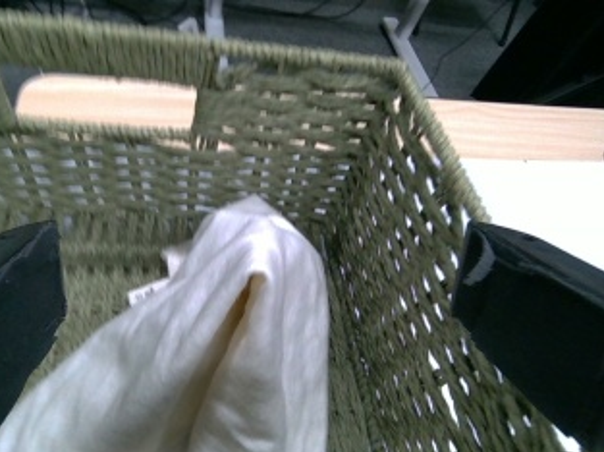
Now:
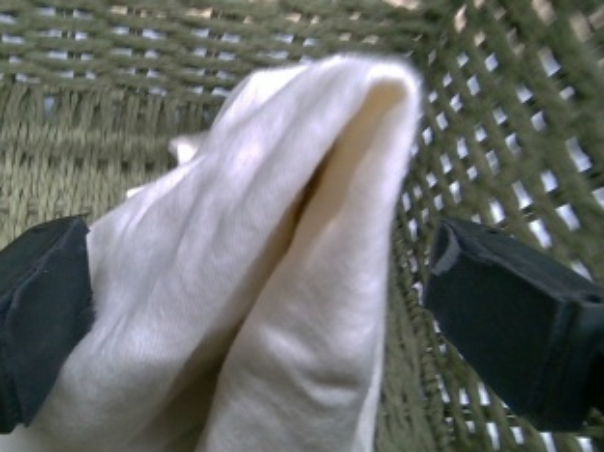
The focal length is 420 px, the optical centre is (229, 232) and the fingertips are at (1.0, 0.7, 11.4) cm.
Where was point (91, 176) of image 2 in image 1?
[100, 280]
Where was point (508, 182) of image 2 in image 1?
[421, 270]
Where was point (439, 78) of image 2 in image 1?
[362, 199]
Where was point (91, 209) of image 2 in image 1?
[100, 307]
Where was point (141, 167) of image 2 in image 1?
[139, 270]
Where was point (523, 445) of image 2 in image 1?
out of view
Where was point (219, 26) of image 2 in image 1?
[195, 167]
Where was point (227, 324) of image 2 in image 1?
[192, 401]
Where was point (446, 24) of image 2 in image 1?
[363, 162]
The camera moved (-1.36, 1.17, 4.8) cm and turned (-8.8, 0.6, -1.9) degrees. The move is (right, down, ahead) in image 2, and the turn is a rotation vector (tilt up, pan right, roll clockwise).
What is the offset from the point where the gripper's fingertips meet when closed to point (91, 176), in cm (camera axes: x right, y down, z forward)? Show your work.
Match in image 1: (100, 280)
Lens distortion: small
Without the rotation = (100, 280) rotated by (8.8, -0.6, 1.9) degrees = (95, 211)
Disparity in y = 211 - 176 = 35 px
Pixels from centre = 211 - 232 = -21 px
Depth = (focal length * move down - pixels from centre * move ahead) / disparity = (420 * 1.17 - (-21) * 4.8) / 35 = (491.4 - (-100.8)) / 35 = 592.2 / 35 = 16.9 cm
Right of the camera = (x - centre x) * depth / focal length = (91 - 229) * 16.9 / 420 = -5.6 cm
Down from the camera = (y - centre y) * depth / focal length = (176 - 232) * 16.9 / 420 = -2.3 cm
From the fingertips = (right, down, depth) - fingertips = (-5.6, -2.3, 16.9) - (1.0, 0.7, 11.4) = (-6.6, -3.0, 5.5) cm
Between the fingers? no
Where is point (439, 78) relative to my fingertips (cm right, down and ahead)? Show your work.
Match in image 1: (362, 199)
Lens distortion: small
Without the rotation = (362, 199) rotated by (8.8, -0.6, 1.9) degrees = (362, 138)
Disparity in x = 362 - 439 = -77 px
Pixels from centre = 362 - 229 = 133 px
Depth = (focal length * move right - pixels from centre * move ahead) / disparity = (420 * (-1.36) - 133 * 4.8) / (-77) = (-571.2 - 638.4) / (-77) = -1209.6 / (-77) = 15.7 cm
Right of the camera = (x - centre x) * depth / focal length = (439 - 229) * 15.7 / 420 = 7.8 cm
Down from the camera = (y - centre y) * depth / focal length = (78 - 232) * 15.7 / 420 = -5.8 cm
From the fingertips = (right, down, depth) - fingertips = (7.8, -5.8, 15.7) - (1.0, 0.7, 11.4) = (6.8, -6.5, 4.3) cm
Between the fingers? no
